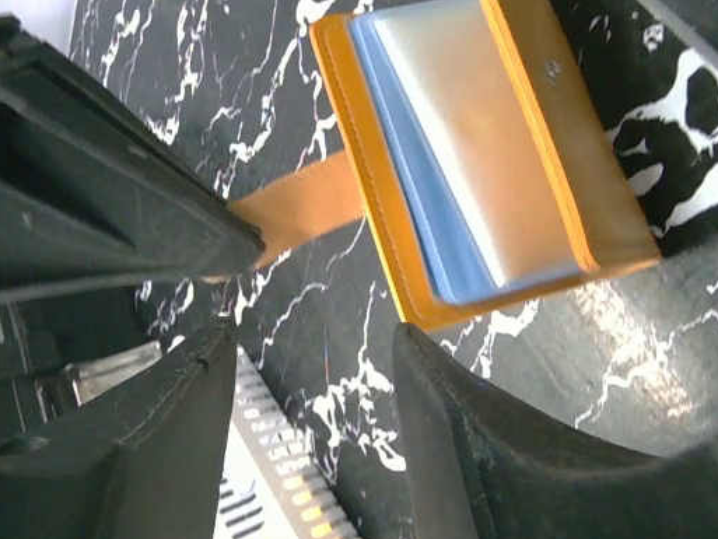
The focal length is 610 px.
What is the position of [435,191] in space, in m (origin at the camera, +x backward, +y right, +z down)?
(-0.172, 0.021, -0.022)

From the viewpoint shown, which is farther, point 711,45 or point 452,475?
point 711,45

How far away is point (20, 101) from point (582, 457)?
137mm

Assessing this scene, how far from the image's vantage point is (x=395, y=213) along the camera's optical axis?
177 mm

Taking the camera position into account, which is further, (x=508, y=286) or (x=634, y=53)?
(x=634, y=53)

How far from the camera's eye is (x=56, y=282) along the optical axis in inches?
6.44

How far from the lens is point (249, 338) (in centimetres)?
39.1

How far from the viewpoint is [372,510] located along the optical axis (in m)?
0.31

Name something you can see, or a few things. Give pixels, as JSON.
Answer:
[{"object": "card holder", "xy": [539, 95]}]

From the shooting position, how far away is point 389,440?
296 millimetres

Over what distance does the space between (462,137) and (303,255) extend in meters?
0.17

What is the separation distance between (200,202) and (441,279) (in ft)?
0.23

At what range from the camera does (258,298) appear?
376mm

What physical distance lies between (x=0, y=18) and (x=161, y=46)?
0.30 meters

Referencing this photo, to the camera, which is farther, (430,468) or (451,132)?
(451,132)

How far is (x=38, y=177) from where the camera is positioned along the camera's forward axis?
0.15 metres

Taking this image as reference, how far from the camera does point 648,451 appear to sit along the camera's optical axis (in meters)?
0.20

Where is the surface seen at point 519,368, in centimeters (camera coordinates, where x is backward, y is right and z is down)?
(-23.2, 6.0, 3.7)
